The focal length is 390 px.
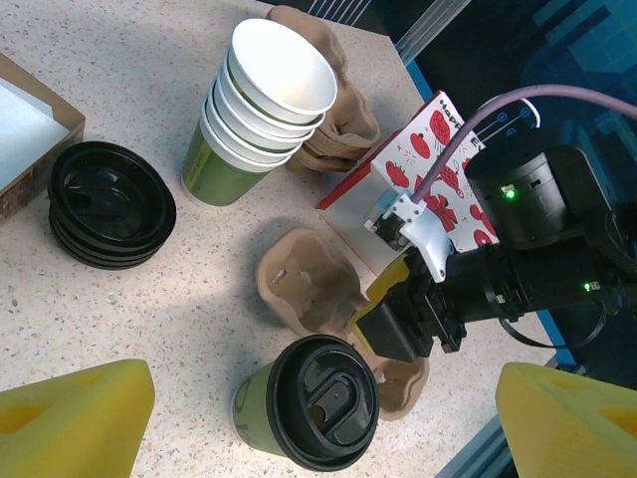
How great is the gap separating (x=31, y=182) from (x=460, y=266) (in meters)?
0.336

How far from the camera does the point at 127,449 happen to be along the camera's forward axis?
0.084m

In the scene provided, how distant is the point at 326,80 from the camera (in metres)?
0.314

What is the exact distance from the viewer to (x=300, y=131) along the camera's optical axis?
0.997ft

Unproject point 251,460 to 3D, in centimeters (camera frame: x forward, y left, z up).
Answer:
(32.6, 5.7, -18.8)

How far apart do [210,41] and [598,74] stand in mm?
609

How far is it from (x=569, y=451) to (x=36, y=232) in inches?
14.35

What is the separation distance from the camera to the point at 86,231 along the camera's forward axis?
0.266 metres

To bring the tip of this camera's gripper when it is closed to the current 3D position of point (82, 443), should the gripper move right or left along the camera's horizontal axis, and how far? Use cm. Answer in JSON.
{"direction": "left", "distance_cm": 4.3}

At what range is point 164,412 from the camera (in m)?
0.306

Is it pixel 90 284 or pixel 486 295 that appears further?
pixel 90 284

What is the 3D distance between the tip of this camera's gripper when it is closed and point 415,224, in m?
0.216

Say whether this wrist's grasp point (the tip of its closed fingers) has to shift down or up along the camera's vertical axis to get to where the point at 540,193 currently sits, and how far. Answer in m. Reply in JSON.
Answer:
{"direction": "up", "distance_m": 0.061}

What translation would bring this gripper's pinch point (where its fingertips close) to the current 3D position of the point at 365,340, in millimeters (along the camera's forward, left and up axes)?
(241, -40, -53)

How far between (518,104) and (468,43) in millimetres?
167

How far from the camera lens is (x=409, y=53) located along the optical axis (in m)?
0.849

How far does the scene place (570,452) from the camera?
67 millimetres

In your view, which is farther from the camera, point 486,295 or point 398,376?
point 398,376

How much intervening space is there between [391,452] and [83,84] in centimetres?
49.2

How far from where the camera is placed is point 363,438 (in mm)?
256

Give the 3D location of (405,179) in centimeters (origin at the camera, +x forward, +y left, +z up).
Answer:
(43.9, -9.9, 6.6)

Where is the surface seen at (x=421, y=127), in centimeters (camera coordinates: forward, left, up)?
(50.5, -13.5, 14.4)

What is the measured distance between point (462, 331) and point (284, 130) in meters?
0.213

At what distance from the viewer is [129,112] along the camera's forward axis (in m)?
0.400

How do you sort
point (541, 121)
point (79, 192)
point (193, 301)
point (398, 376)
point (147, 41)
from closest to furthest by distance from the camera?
point (79, 192), point (193, 301), point (398, 376), point (147, 41), point (541, 121)

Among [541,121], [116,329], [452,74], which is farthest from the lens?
[452,74]
